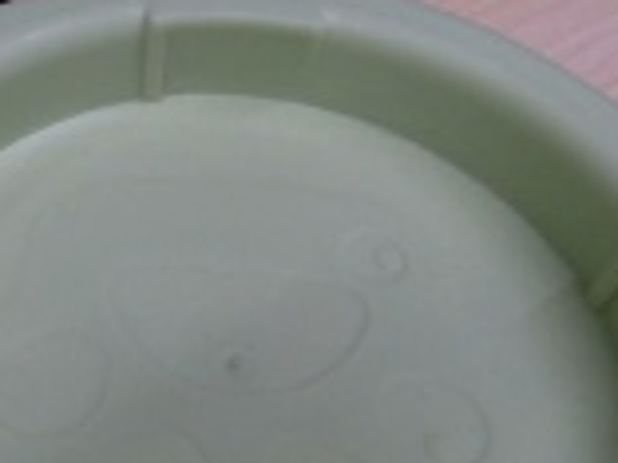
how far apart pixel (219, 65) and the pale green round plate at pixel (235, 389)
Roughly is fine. 0.04 metres
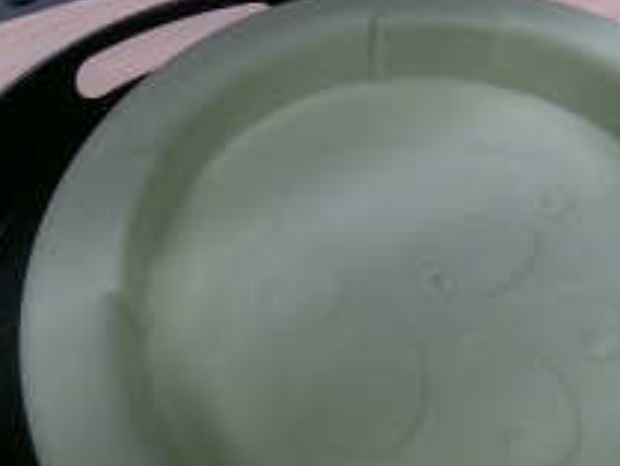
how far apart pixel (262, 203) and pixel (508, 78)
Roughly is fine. 0.04 metres
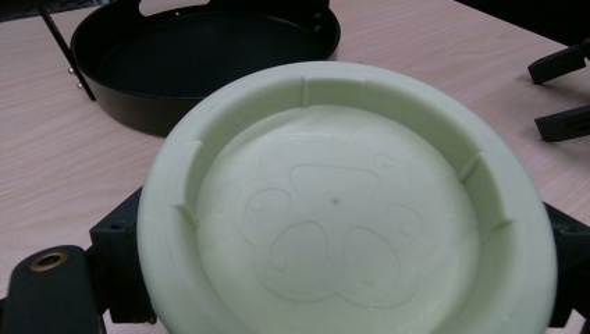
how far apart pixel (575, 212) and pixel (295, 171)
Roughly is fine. 0.23 metres
